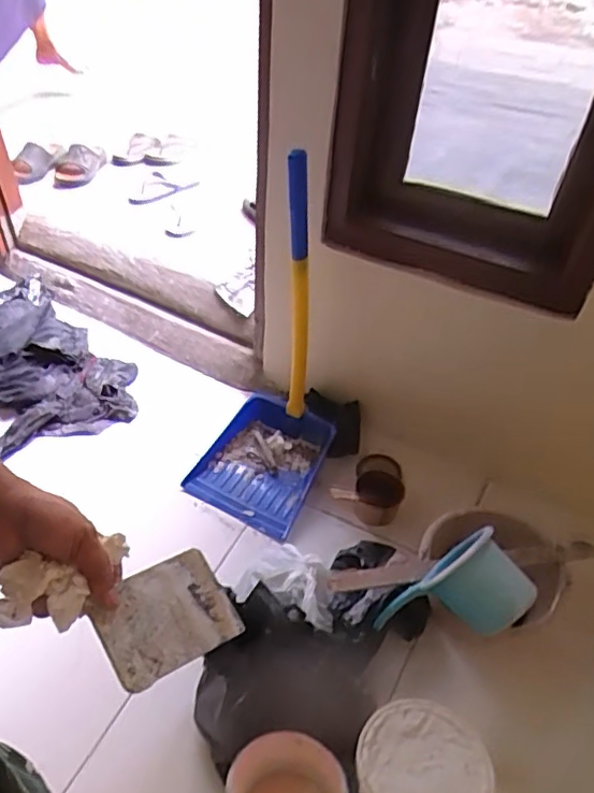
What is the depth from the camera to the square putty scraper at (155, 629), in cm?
47.6
